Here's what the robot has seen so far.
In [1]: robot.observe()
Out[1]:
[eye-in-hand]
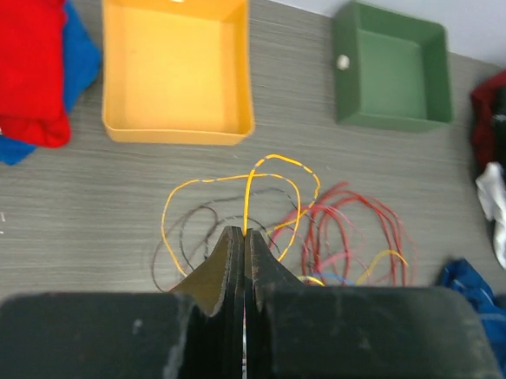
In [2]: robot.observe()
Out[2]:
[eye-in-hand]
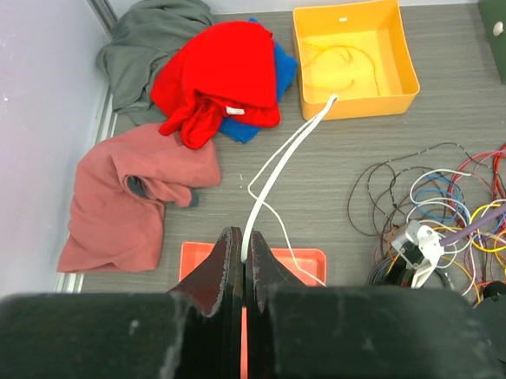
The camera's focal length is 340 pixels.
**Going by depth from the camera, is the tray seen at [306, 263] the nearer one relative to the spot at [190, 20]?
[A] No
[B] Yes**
B

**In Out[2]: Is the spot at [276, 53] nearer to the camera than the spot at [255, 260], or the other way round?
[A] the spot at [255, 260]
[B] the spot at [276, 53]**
A

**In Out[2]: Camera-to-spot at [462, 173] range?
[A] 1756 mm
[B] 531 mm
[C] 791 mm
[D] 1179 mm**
B

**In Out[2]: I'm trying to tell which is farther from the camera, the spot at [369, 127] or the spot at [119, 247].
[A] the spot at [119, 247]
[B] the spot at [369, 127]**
B

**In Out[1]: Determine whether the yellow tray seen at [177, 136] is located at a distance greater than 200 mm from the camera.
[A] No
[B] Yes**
B

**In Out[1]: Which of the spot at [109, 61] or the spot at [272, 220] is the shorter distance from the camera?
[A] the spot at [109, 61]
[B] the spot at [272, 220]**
A

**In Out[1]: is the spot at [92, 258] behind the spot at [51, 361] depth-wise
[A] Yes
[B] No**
A

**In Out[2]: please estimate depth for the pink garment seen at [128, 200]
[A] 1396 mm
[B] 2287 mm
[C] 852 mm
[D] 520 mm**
D

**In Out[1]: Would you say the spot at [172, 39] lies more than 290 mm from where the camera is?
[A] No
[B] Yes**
B

